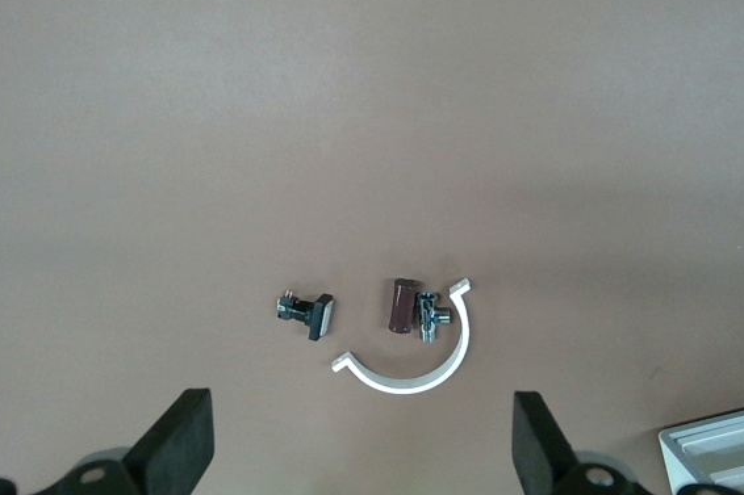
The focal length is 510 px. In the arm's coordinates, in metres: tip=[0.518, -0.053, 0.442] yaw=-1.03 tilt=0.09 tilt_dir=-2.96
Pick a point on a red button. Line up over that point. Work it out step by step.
Red button: at (404, 305)
Spot straight below the gripper: (398, 214)
Offset right in the picture ≈ 0.006 m
Offset up in the picture ≈ -0.106 m
Picture right, in the arm's axes = (cos(yaw), sin(yaw)) = (cos(-1.03), sin(-1.03)) = (0.515, -0.857)
Picture up, in the arm's axes = (-sin(yaw), cos(yaw)) = (0.857, 0.515)
Move = offset right * picture right + offset up * picture up = 0.006 * (0.515, -0.857) + (-0.106) * (0.857, 0.515) = (-0.088, -0.060) m
New position = tip + move = (0.518, -0.053) + (-0.088, -0.060) = (0.430, -0.113) m
Distance to move = sqrt((-0.088)^2 + (-0.060)^2) = 0.107 m
Already lined up (within 0.02 m)? 0.107 >= 0.02, so no
